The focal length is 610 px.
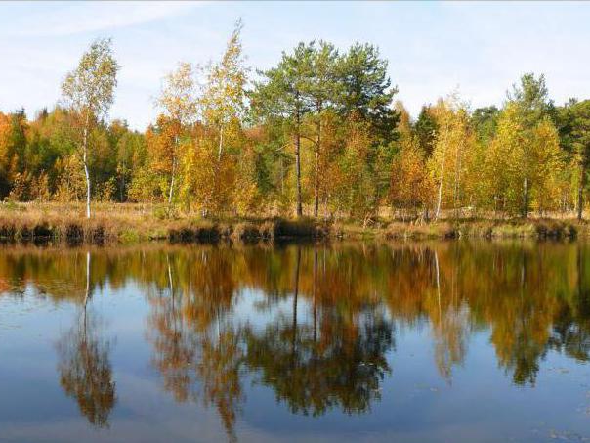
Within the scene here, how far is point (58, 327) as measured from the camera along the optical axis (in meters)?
14.9

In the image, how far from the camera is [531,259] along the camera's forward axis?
3145 cm

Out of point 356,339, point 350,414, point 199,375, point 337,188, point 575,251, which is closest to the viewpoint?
point 350,414

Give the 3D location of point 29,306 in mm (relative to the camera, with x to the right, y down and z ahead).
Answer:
(-7409, 2374, 16986)

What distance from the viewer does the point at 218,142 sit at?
134 feet

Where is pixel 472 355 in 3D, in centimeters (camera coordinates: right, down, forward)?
(385, 290, 1312)

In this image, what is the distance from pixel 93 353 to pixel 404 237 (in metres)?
34.1

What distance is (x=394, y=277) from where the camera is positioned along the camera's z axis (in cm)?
2427

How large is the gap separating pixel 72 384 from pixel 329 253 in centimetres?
2265

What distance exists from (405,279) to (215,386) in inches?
565

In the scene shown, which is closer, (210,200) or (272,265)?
(272,265)

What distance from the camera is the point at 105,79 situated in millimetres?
38266

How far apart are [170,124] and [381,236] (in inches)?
665

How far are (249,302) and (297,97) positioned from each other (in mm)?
27777

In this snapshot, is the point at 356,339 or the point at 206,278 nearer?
the point at 356,339

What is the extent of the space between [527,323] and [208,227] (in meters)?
25.9

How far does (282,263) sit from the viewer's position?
2788 cm

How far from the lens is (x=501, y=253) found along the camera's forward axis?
3424 cm

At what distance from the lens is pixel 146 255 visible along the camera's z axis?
2980 centimetres

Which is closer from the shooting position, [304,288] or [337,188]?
[304,288]

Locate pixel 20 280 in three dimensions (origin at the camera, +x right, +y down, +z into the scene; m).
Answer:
(-9.55, 2.03, 21.11)

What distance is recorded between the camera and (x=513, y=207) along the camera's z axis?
51.4m

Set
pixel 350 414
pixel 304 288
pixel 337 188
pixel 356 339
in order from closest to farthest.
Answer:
pixel 350 414 < pixel 356 339 < pixel 304 288 < pixel 337 188
